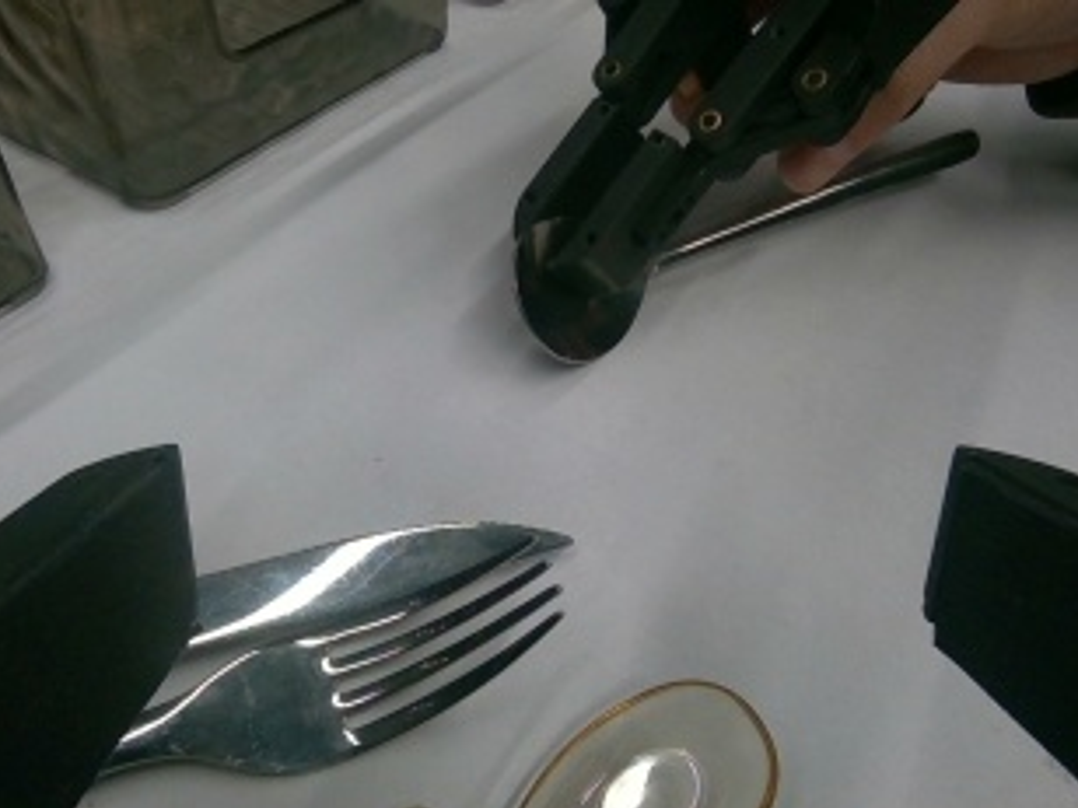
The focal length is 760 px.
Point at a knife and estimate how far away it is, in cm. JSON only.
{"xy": [348, 582], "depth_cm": 14.5}
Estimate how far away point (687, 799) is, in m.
0.126
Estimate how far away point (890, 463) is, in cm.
17.9
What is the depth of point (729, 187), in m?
0.248
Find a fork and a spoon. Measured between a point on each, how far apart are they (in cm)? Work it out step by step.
Fork: pixel (271, 722), depth ≈ 12.6 cm
Spoon: pixel (579, 320), depth ≈ 17.7 cm
Offset across the image ≈ 9.3 cm
Depth offset = 17.7 − 12.6 = 5.1 cm
Distance = √(offset across the image² + depth offset²) = √(9.3² + 5.1²) = 10.6 cm
